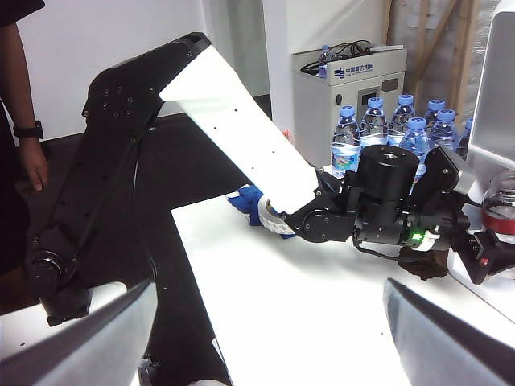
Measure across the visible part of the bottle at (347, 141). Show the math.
Physical size ≈ 6.0 cm
Opposite edges: (332, 141), (359, 141)
Size in pixels = 359 − 332 = 27 px
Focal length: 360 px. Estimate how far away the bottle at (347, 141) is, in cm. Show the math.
Distance from the camera = focal length × physical size / size in pixels = 360 × 6.0 / 27 = 80.0 cm
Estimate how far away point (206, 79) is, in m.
0.377
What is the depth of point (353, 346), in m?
0.485
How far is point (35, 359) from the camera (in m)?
0.069
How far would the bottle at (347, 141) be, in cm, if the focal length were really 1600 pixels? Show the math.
Distance from the camera = focal length × physical size / size in pixels = 1600 × 6.0 / 27 = 355.6 cm
